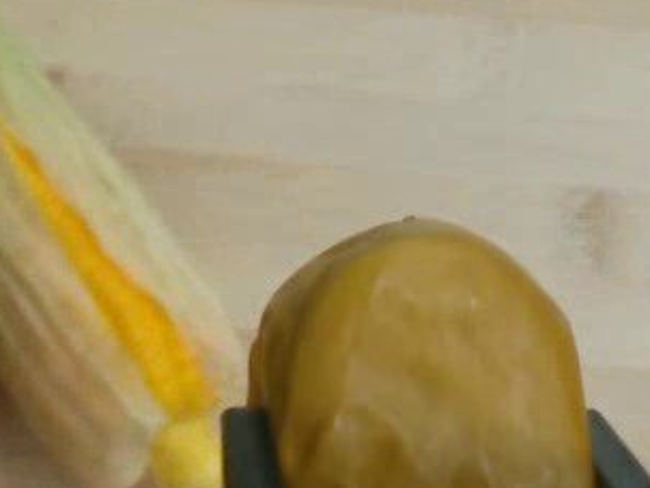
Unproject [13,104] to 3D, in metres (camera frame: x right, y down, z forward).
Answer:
(-0.075, -0.034, 0.311)

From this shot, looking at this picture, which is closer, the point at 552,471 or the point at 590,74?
the point at 552,471

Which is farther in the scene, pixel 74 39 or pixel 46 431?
pixel 74 39

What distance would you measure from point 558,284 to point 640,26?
8.0 cm

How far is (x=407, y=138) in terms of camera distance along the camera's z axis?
0.36 metres

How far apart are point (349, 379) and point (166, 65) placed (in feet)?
0.73

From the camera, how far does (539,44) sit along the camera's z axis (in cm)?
37.3

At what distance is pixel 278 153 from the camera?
1.182 ft

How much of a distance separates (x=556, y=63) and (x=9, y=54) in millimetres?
152

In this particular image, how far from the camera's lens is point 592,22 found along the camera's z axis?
0.38 meters

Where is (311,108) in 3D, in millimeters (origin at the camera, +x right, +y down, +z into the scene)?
(-4, -38, 365)

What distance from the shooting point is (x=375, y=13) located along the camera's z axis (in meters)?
0.37

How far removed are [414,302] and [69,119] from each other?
0.556 ft

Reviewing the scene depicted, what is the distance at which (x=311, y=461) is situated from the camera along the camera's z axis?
156 mm

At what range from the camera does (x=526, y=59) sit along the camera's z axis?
372 mm

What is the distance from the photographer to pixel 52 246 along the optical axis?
29.5 cm

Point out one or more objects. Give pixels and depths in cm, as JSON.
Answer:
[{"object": "yellow-brown potato", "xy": [431, 435], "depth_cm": 15.6}, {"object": "wooden cutting board", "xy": [478, 50], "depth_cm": 37.2}]
